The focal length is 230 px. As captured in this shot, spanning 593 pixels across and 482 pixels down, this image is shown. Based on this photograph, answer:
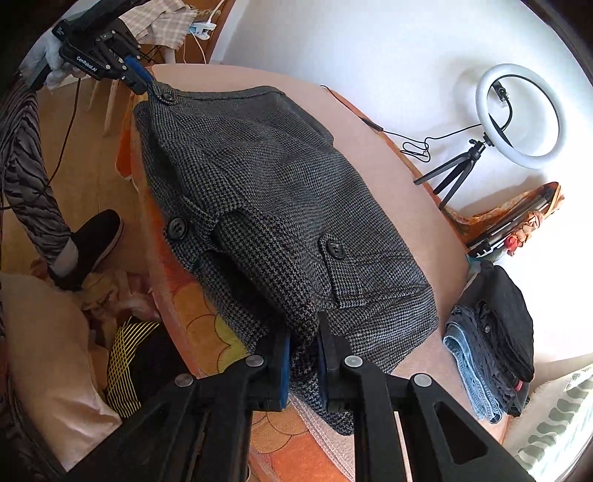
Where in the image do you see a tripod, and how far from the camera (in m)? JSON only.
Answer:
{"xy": [461, 165], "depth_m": 0.397}

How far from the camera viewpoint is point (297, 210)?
0.602 feet

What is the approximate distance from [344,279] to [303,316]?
0.08 m

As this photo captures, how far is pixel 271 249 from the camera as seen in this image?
119mm

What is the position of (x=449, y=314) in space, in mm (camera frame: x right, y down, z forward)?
(236, 87, 295)

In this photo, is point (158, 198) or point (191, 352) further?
point (158, 198)

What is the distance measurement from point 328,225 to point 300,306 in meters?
0.11

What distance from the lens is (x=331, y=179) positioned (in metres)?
0.24

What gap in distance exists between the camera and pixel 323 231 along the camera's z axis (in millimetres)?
196

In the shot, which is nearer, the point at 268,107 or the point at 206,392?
the point at 206,392

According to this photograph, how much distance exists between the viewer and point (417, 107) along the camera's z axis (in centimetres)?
47.6

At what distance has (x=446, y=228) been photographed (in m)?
0.44

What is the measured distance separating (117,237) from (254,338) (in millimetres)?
534

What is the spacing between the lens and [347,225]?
218 mm

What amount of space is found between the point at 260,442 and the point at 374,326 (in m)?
0.12

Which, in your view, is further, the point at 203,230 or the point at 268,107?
the point at 268,107

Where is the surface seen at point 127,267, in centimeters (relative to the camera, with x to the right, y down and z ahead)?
(-40.1, 2.2, 44.1)

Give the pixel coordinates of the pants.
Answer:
[266, 200]

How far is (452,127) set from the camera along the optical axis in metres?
0.43
